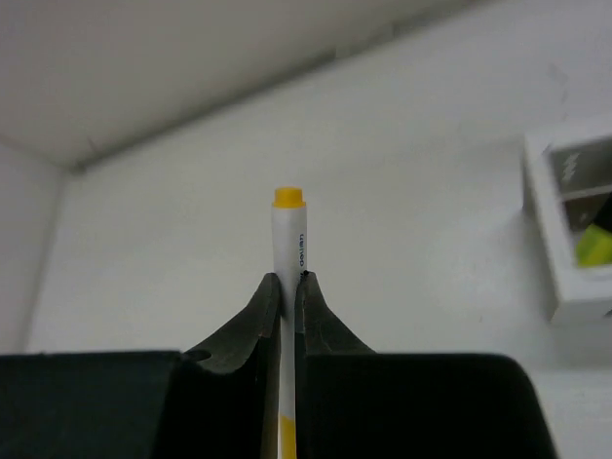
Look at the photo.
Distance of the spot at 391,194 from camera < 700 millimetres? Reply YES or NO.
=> YES
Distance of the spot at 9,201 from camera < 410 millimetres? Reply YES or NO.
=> NO
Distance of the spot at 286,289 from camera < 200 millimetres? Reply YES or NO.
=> YES
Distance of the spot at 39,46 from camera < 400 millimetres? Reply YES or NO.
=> NO
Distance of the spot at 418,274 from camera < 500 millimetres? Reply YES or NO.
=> YES
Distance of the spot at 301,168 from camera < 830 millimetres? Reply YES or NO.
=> YES
